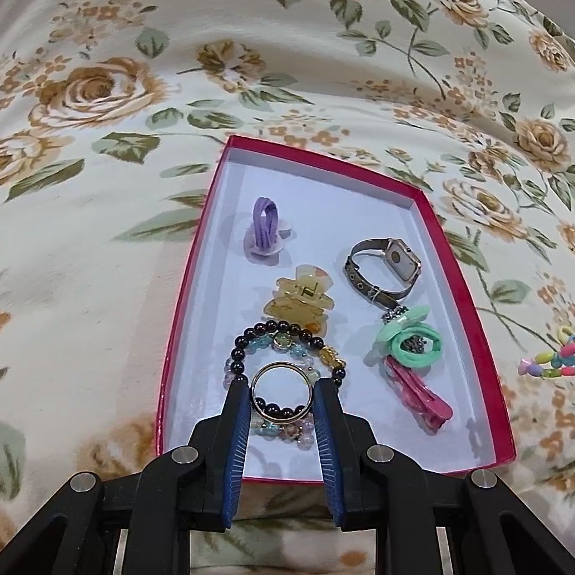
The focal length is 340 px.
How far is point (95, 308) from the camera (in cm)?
19.9
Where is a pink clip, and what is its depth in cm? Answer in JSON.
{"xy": [416, 395], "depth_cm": 20.0}
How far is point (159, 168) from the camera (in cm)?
30.9
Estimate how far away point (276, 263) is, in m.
0.25
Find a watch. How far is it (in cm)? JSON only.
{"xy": [401, 259], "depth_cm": 27.2}
